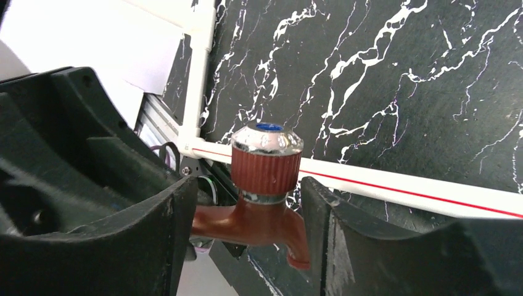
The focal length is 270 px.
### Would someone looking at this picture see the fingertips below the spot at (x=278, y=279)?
No.

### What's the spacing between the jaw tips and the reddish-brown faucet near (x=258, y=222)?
It measures 2.2 cm.

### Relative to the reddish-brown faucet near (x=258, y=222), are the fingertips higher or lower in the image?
In the image, the fingertips appear higher than the reddish-brown faucet near (x=258, y=222).

